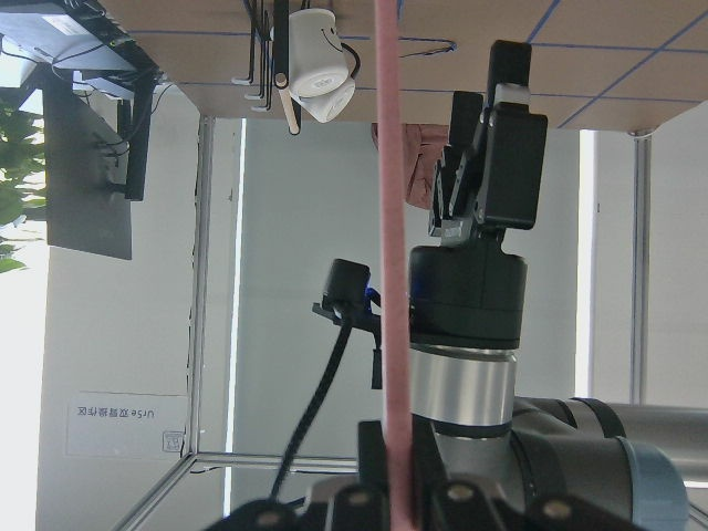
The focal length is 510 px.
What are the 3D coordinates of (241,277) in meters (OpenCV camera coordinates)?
(-0.606, 0.076, 2.616)

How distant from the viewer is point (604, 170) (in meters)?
2.477

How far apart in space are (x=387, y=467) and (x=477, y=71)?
3.367ft

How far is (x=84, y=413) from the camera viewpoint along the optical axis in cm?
249.2

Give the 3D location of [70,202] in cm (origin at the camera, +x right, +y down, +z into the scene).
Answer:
(-57.8, -11.8, 101.7)

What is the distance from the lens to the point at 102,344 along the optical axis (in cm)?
251.5

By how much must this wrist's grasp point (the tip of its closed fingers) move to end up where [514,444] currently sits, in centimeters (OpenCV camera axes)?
(8.5, 5.2, 15.6)

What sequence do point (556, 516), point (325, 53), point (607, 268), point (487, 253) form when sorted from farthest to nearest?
point (607, 268)
point (325, 53)
point (487, 253)
point (556, 516)

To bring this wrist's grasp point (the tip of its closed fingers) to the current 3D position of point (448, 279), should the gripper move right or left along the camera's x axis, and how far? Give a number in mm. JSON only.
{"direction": "right", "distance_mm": 40}

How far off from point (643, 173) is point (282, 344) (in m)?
1.813

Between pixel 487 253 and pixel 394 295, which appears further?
pixel 487 253

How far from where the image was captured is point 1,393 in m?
2.568

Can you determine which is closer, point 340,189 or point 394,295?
point 394,295

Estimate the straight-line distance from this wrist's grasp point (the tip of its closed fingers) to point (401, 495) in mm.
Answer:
23

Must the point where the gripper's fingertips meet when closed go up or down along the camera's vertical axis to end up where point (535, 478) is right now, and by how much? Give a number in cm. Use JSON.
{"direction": "down", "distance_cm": 6.7}

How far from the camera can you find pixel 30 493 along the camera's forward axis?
2.531 m

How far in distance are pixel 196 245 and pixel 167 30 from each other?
0.584 metres

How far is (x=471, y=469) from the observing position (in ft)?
0.949

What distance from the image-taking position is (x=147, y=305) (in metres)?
2.518

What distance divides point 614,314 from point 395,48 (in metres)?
2.600

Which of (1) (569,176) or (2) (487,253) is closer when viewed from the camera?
(2) (487,253)

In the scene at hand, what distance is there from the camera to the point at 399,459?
0.137 m

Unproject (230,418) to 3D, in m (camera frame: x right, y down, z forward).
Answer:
(-0.656, 0.792, 2.590)

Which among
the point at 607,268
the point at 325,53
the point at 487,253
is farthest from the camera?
the point at 607,268

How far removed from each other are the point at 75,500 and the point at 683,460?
2.826 m

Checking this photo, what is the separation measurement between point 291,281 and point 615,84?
6.006 feet

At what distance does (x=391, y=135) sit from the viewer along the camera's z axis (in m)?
0.154
